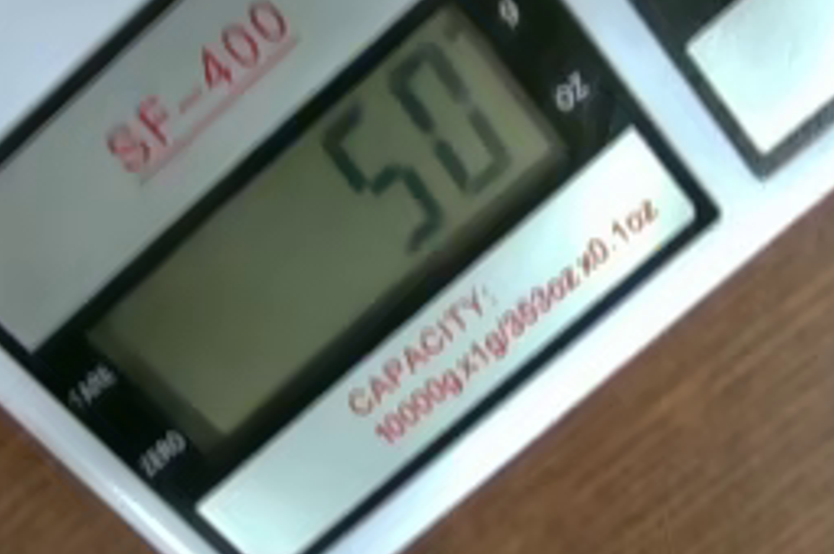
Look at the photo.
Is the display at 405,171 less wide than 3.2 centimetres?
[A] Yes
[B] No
A
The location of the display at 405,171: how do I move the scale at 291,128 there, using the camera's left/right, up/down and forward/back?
1.2 centimetres right; 0.4 centimetres down; 0.3 centimetres forward.
